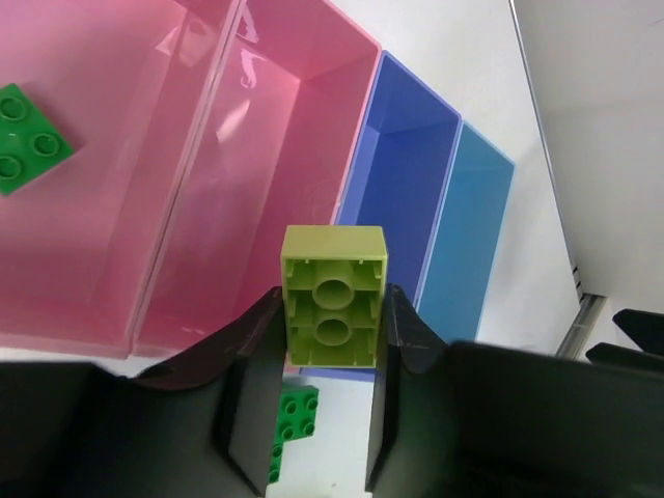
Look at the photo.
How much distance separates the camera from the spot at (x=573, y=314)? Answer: around 57.2 centimeters
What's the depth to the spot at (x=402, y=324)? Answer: around 10.2 centimeters
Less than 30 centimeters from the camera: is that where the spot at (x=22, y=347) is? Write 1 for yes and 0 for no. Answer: 1
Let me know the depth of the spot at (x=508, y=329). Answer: around 45.8 centimeters
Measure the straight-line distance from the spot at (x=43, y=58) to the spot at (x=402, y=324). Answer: around 19.0 centimeters
